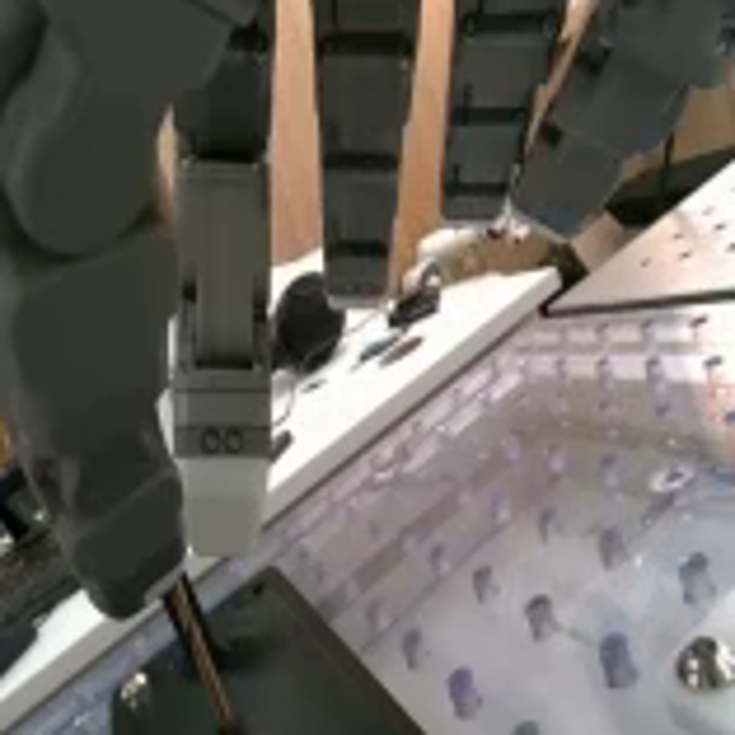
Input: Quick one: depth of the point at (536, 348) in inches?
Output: 12.4 in.
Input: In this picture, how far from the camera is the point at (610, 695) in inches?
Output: 5.0 in.
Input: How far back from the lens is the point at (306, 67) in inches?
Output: 98.7 in.
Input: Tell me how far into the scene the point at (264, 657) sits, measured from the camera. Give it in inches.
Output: 7.3 in.
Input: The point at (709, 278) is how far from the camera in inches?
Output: 11.0 in.
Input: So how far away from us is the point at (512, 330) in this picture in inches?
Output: 26.6 in.
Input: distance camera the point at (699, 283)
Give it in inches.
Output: 11.0 in.
